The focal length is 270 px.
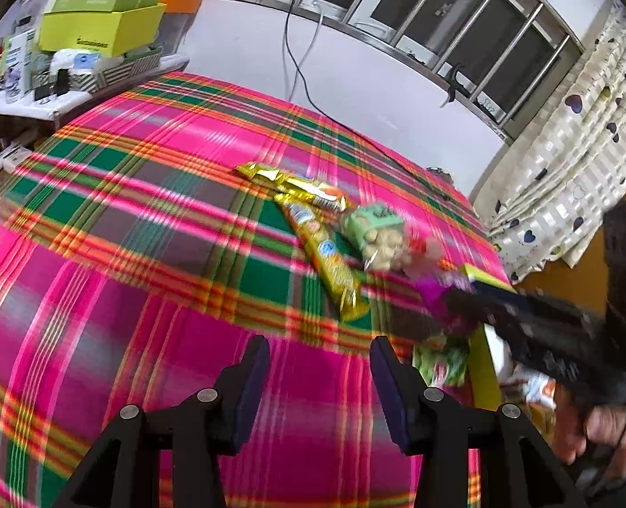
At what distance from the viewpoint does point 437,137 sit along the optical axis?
70.5 cm

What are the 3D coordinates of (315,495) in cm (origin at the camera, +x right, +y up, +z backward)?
(0.1, -14.2, -11.2)

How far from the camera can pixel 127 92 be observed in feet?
1.01

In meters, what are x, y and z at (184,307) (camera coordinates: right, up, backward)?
(-0.083, -0.033, -0.160)

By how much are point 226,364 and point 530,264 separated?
3.601 ft

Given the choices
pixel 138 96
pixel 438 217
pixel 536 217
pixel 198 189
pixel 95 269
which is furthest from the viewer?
pixel 536 217

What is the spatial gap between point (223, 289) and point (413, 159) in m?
0.76

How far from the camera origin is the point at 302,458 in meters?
0.13

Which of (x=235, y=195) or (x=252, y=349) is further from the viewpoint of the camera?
(x=235, y=195)

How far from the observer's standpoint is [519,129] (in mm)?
644

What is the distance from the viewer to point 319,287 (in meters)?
0.22

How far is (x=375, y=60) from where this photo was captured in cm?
57.9

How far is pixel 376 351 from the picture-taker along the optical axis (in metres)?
0.10

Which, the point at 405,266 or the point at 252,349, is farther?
the point at 405,266

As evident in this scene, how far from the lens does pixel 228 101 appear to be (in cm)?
39.4

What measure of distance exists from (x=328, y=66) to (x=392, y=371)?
75.7 cm

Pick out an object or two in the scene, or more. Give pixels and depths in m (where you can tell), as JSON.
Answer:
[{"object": "green packet", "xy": [445, 362], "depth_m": 0.183}, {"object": "curtain", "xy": [575, 155]}]

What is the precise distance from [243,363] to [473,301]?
0.485 ft
